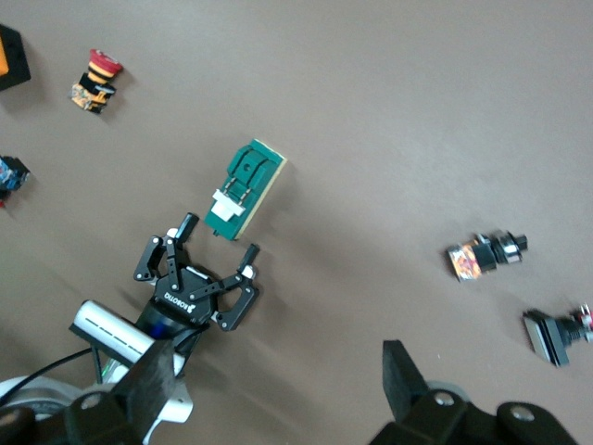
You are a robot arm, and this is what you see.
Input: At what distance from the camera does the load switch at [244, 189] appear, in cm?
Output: 42.3
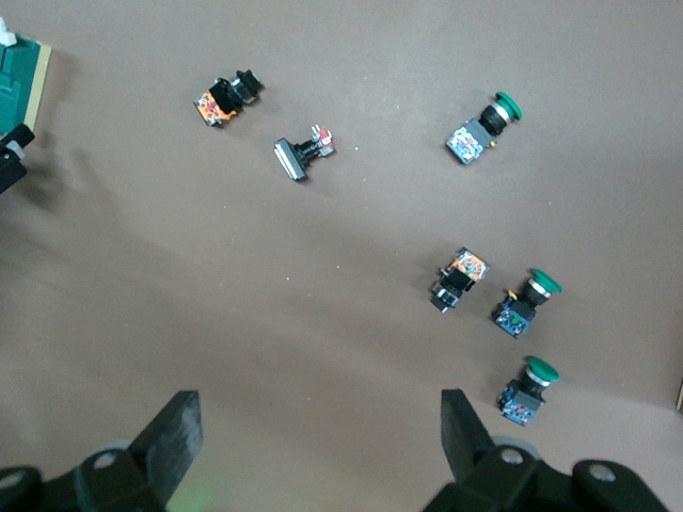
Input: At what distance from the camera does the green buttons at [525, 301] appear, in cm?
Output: 47.5
